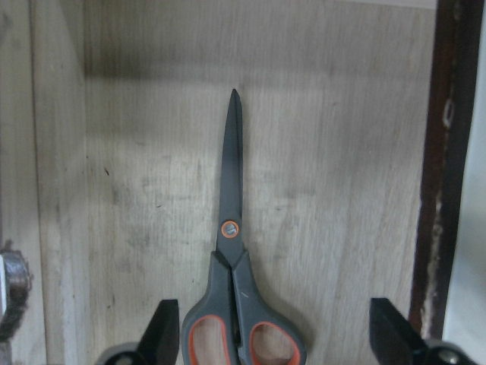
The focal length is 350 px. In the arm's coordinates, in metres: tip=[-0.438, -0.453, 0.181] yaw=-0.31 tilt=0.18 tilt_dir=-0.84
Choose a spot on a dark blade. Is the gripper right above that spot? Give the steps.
Dark blade: pixel (230, 247)
Where the gripper would land: (250, 259)
Error right in the picture ≈ -0.012 m
Error up in the picture ≈ 0.008 m
Picture right, in the arm's axes = (cos(yaw), sin(yaw)) = (cos(-0.31), sin(-0.31)) = (0.952, -0.305)
Picture up, in the arm's axes = (-sin(yaw), cos(yaw)) = (0.305, 0.952)
Move = error right × picture right + error up × picture up = -0.012 × (0.952, -0.305) + 0.008 × (0.305, 0.952) = (-0.009, 0.011) m
Target = tip + move = (-0.438, -0.453) + (-0.009, 0.011) = (-0.447, -0.442) m
Distance to move = √((-0.009)² + 0.011²) = 0.014 m
Lined up (within 0.02 m)? 0.014 < 0.02, so yes
